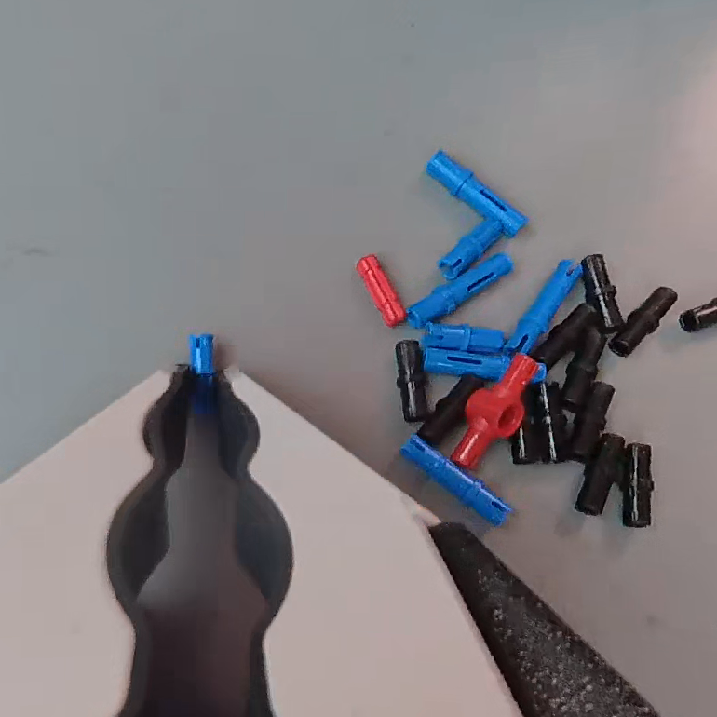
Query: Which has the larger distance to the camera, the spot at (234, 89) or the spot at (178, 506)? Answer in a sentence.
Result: Ranking the spot at (234, 89) and the spot at (178, 506) by depth, the farther comes out as the spot at (234, 89).
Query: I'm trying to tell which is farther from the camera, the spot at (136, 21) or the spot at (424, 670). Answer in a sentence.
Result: Between the spot at (136, 21) and the spot at (424, 670), the one lying at greater depth is the spot at (136, 21).
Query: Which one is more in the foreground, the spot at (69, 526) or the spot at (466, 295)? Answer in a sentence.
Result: Between the spot at (69, 526) and the spot at (466, 295), the one more in the foreground is the spot at (69, 526).
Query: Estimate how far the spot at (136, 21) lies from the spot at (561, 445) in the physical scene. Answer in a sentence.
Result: Between the spot at (561, 445) and the spot at (136, 21), the distance is 13.3 centimeters.
